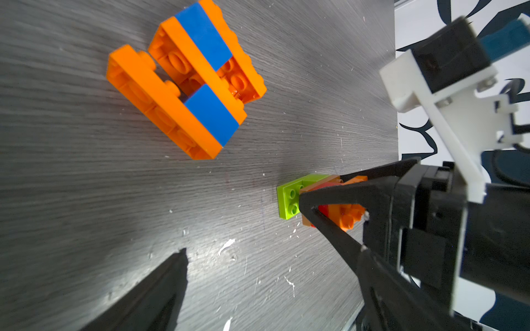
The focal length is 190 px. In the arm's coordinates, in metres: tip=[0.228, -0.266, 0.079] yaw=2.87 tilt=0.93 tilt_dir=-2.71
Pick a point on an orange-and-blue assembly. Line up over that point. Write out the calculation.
Orange-and-blue assembly: pixel (186, 83)
Spot straight below the gripper: (207, 236)
Offset right in the image ≈ -0.025 m
Offset up in the image ≈ 0.100 m
Image right, in the arm's axes = (cos(yaw), sin(yaw)) = (cos(2.87), sin(2.87)) = (-0.963, 0.268)
Image up, in the arm's axes = (-sin(yaw), cos(yaw)) = (-0.268, -0.963)
Move = offset right × image right + offset up × image up = -0.025 × (-0.963, 0.268) + 0.100 × (-0.268, -0.963) = (-0.003, -0.103) m
New position = tip + move = (0.228, -0.266) + (-0.003, -0.103) = (0.225, -0.369) m
Distance to move = √((-0.003)² + (-0.103)²) = 0.103 m
Lined up already (within 0.02 m)? 0.103 ≥ 0.02, so no
